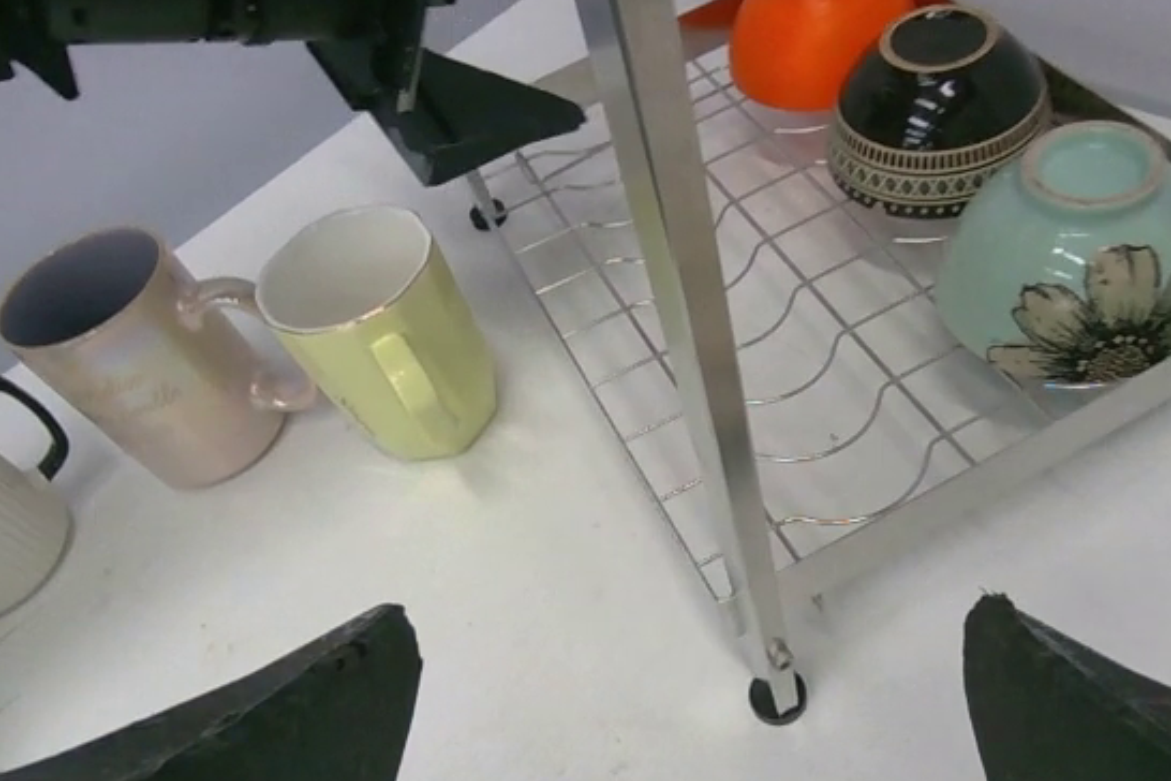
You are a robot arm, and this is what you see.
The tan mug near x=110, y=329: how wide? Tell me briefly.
A gripper closing on the tan mug near x=110, y=329 needs an opening of about 3.5 inches.
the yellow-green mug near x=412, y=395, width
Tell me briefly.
Width-wise, the yellow-green mug near x=412, y=395 comes in at 3.2 inches.
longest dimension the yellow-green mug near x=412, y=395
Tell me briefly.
Physically, the yellow-green mug near x=412, y=395 is about 4.8 inches in length.
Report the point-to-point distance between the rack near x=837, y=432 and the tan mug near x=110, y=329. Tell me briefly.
The distance of the rack near x=837, y=432 from the tan mug near x=110, y=329 is about 13.4 inches.
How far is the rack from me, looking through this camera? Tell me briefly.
The estimated depth of the rack from the camera is 17.4 inches.
